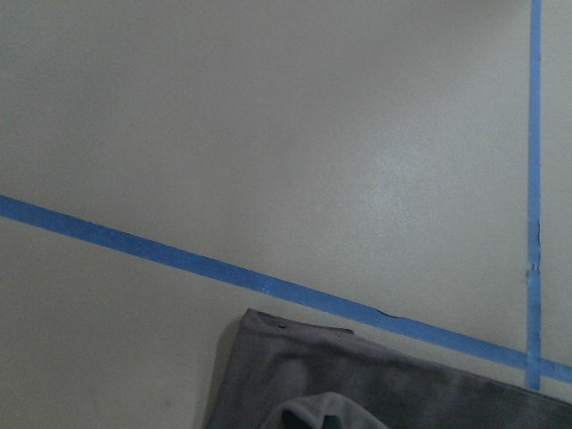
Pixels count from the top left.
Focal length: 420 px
As the crow flies, the surface at x=228, y=372 to the surface at x=16, y=243 is 5 inches.
The distance from the camera to the surface at x=368, y=410 comes out to 8 inches.
The z-distance from the camera to the surface at x=270, y=16 is 11 inches.
The direct distance between the surface at x=368, y=410 and the surface at x=142, y=188 works out to 7 inches.
The range from the camera to the surface at x=16, y=243 is 8 inches.
